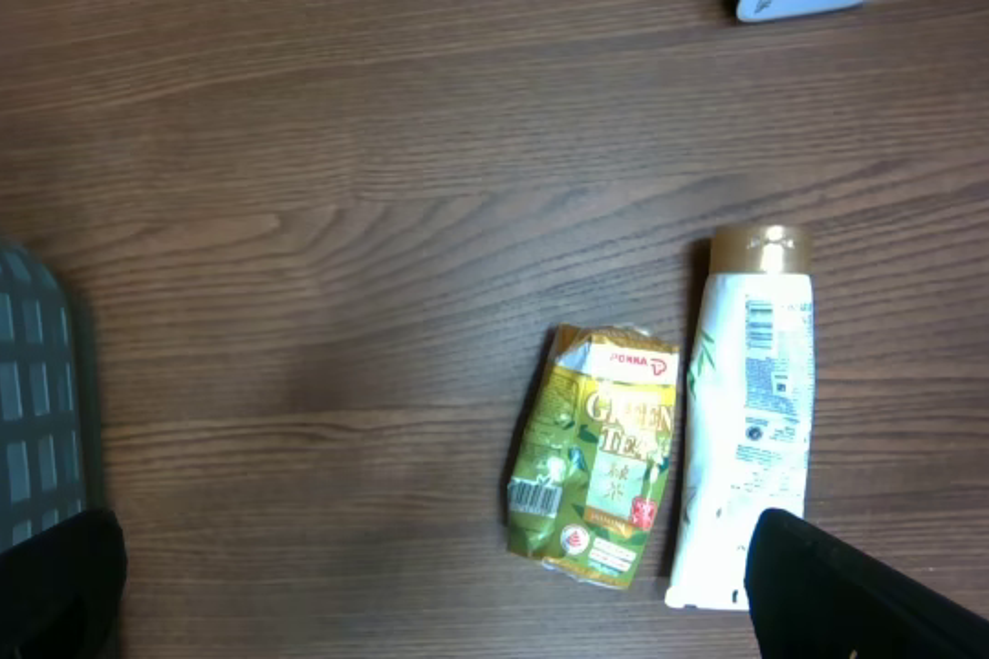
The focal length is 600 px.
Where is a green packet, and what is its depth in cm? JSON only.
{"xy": [588, 484], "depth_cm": 31.0}
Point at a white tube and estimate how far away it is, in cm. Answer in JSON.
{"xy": [749, 372], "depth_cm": 30.5}
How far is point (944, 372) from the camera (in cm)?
33.9
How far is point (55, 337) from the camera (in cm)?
31.2
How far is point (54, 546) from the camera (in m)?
0.08
